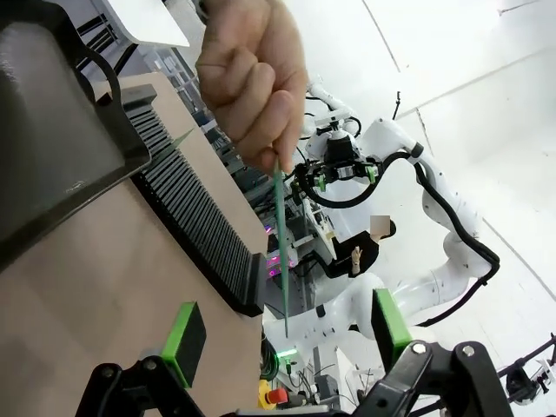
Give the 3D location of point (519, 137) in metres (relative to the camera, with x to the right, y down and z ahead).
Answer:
(3.876, -1.213, 3.914)

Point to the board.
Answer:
(282, 244)

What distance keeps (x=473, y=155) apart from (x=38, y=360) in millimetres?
5268

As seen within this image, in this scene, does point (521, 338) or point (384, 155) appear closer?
point (384, 155)

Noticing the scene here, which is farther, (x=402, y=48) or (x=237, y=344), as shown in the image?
(x=402, y=48)

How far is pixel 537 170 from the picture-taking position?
127.42 inches

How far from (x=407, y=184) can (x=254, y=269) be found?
4432 mm

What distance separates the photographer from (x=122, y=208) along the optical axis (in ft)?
1.36

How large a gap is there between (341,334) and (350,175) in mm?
495

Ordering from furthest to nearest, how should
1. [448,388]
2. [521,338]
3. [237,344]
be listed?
[521,338] → [237,344] → [448,388]

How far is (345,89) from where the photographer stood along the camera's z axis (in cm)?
391.0

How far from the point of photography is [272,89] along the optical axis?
0.23m

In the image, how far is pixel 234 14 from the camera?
7.72 inches

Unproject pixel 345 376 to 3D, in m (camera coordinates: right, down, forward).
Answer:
(0.280, 0.682, 1.174)

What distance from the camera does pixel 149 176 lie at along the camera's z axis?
0.48 m

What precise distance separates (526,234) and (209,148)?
351.6cm

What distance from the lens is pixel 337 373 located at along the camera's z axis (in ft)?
3.75

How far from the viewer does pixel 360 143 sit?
769 millimetres
